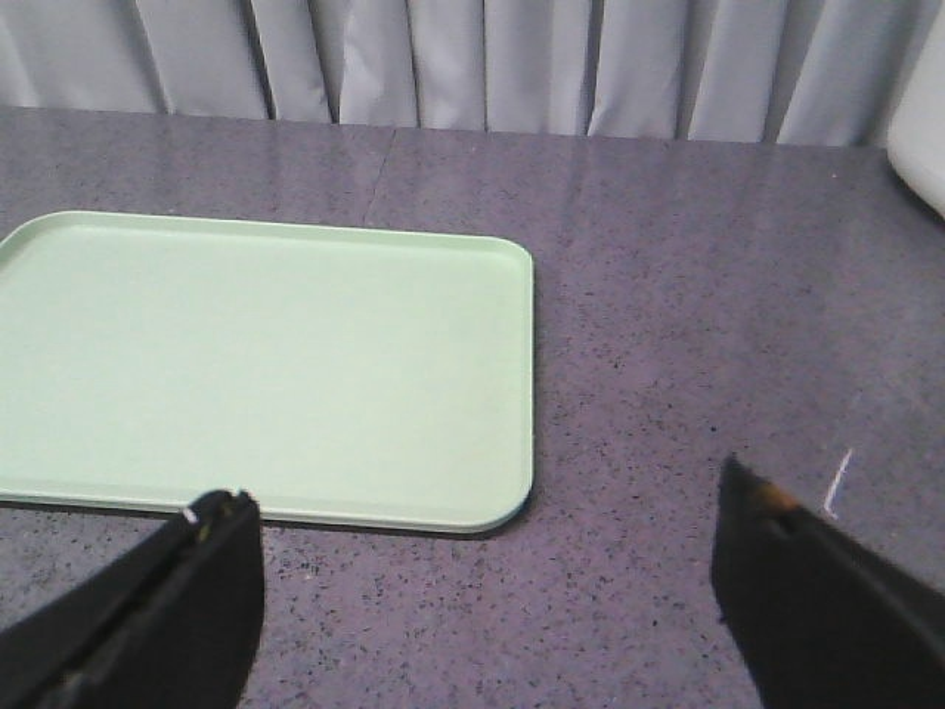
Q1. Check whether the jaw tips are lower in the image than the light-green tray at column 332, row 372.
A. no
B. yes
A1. B

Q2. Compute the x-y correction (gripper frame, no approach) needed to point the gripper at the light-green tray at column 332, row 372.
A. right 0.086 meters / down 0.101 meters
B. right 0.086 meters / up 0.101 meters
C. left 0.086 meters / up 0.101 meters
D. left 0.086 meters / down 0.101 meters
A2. D

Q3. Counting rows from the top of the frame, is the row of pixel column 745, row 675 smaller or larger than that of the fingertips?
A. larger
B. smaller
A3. A

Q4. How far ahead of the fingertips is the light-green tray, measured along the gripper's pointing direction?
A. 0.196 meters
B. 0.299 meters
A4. B

